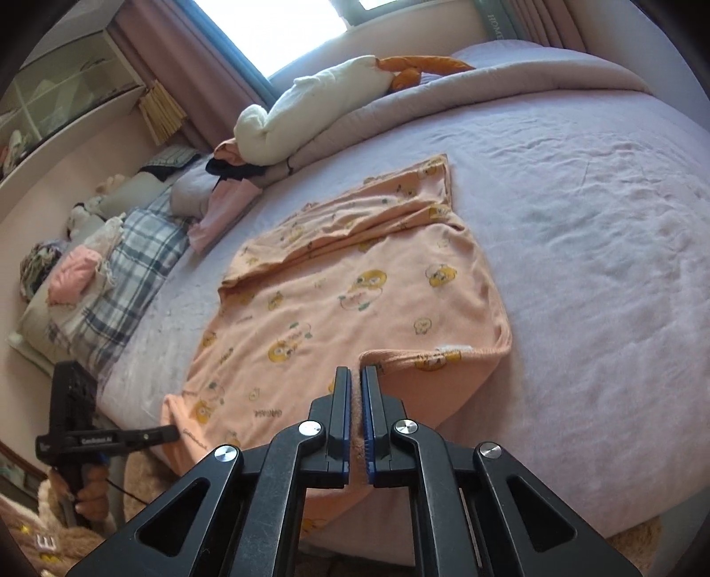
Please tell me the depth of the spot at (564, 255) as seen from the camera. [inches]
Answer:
Roughly 6.3 inches.
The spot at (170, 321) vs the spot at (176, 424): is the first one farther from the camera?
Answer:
Yes.
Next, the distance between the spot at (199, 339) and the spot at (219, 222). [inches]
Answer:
Roughly 16.7 inches.
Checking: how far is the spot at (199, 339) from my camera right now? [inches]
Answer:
Roughly 14.4 inches.
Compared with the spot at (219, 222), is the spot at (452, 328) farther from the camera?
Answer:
No.
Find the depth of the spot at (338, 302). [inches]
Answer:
Roughly 9.9 inches.
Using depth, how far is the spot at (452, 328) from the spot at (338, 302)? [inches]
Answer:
Roughly 4.4 inches.
